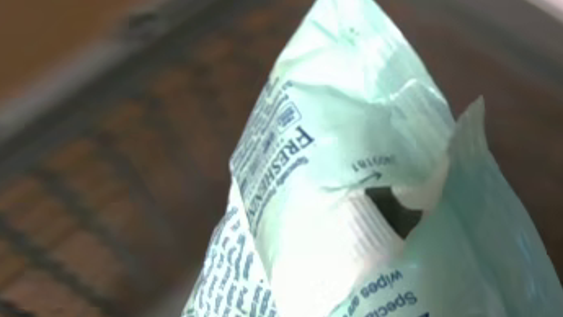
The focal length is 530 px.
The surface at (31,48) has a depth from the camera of 54cm.
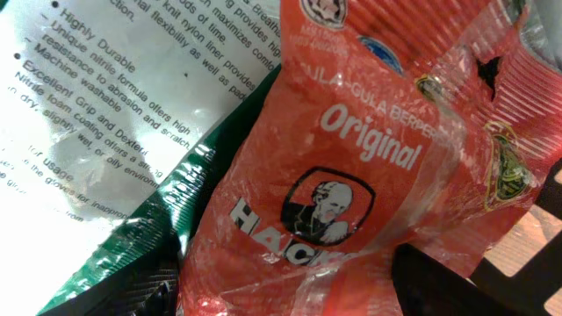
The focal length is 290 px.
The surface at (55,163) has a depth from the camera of 7cm.
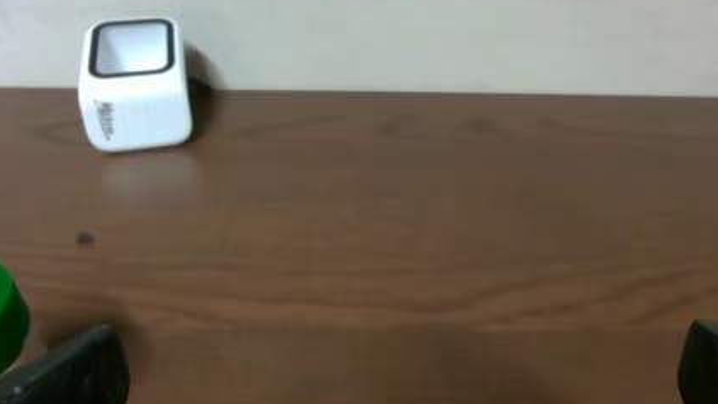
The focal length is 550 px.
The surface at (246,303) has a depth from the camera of 34cm.
